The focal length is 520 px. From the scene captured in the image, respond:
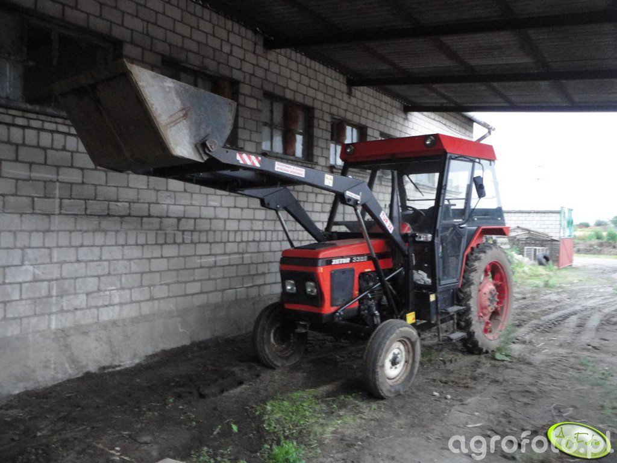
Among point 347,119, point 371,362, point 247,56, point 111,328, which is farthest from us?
point 347,119

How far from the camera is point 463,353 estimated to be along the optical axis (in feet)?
20.6

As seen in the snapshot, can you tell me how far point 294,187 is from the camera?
8.18 metres

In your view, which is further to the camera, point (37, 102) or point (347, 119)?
point (347, 119)

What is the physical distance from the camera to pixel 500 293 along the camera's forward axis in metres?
6.82

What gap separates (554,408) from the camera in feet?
15.0

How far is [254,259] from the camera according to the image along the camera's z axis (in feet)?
24.9

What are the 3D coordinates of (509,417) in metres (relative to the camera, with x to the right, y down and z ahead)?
(1.69, 1.57, 4.37)

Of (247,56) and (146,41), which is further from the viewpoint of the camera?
(247,56)

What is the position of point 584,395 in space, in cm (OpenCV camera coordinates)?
(260, 155, 488)

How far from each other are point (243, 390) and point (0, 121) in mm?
3333

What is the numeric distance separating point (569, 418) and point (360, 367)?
2.13 meters

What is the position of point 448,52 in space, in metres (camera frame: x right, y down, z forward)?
(2.19, -2.79, 8.09)

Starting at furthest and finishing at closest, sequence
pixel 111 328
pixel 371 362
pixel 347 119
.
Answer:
pixel 347 119 > pixel 111 328 > pixel 371 362

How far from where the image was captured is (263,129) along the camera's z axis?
785 centimetres

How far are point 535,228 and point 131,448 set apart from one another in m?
19.6

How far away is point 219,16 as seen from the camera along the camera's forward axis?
6.89 metres

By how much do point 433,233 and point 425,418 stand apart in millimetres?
1849

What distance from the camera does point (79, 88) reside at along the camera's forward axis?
12.7ft

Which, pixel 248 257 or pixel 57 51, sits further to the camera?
pixel 248 257

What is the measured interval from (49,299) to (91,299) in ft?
1.48

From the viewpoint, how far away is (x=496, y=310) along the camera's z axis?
673cm

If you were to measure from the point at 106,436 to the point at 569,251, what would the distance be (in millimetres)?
18457
